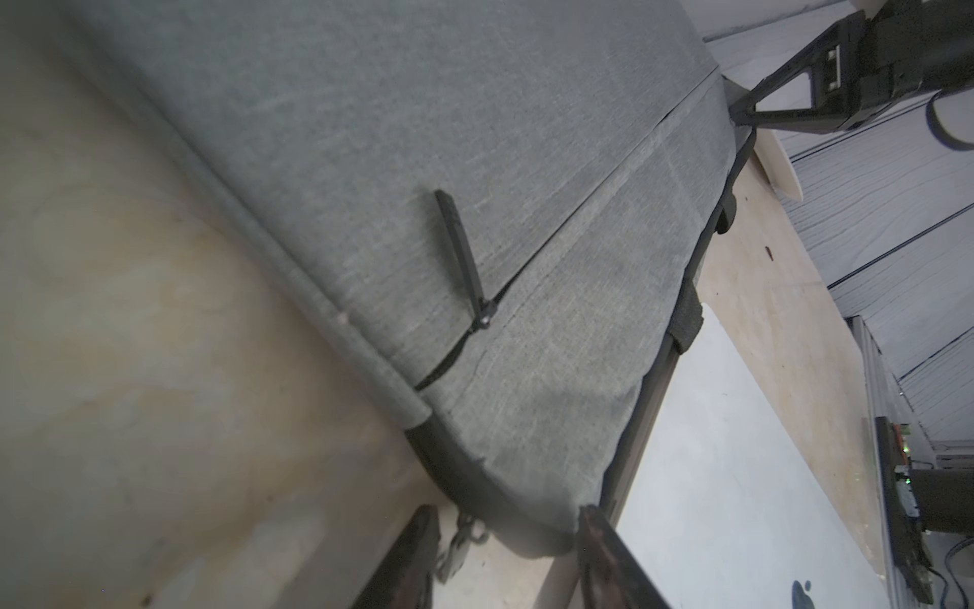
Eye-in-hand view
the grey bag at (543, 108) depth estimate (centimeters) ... 12.3
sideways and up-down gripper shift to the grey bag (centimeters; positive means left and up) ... -1.8, 9.4
